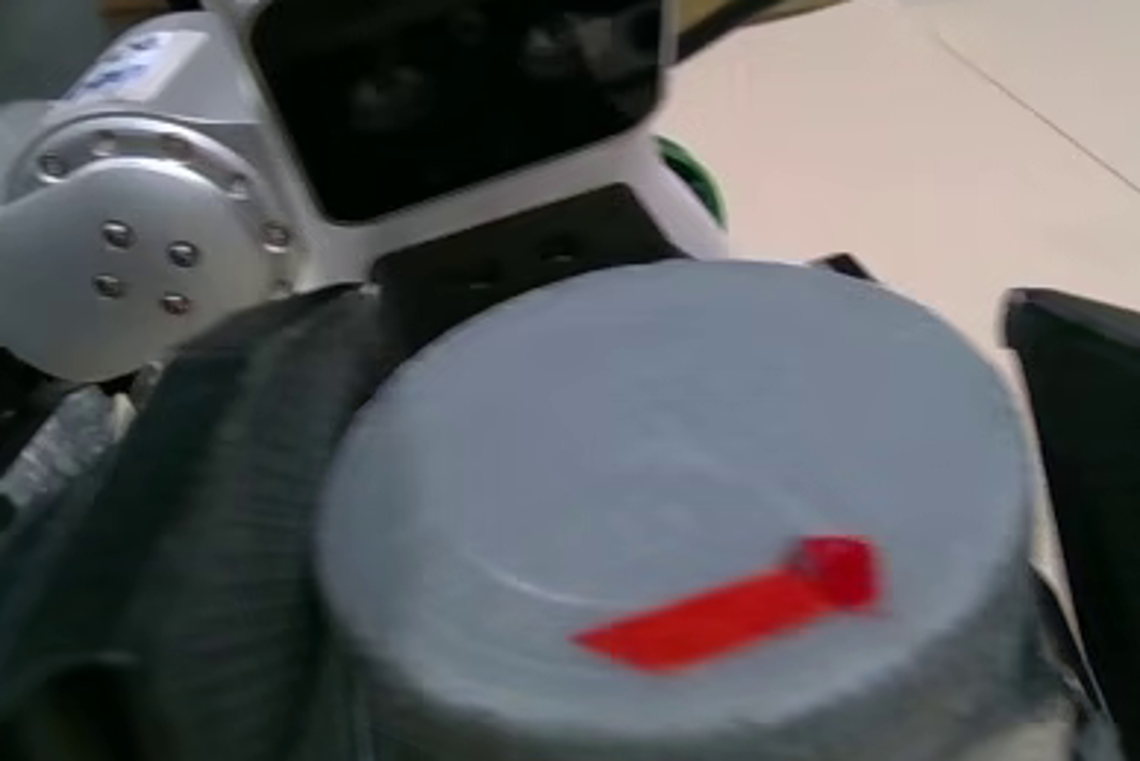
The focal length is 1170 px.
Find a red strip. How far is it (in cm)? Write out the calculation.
Pixel: (830, 577)
Opposite edges: (600, 652), (876, 561)
Apparent size = sqrt((876 - 600)**2 + (652 - 561)**2) = 291 px
True size ~ 1.6 cm
Depth = focal length * true size / apparent size = 1170 * 1.6 / 291 = 6.4 cm
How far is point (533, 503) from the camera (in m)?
0.072
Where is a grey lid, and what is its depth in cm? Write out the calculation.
Pixel: (621, 445)
Opposite edges: (321, 550), (1026, 550)
Apparent size = 1026 - 321 = 705 px
True size ~ 4.3 cm
Depth = focal length * true size / apparent size = 1170 * 4.3 / 705 = 7.1 cm
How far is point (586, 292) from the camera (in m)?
0.092
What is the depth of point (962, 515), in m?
0.068
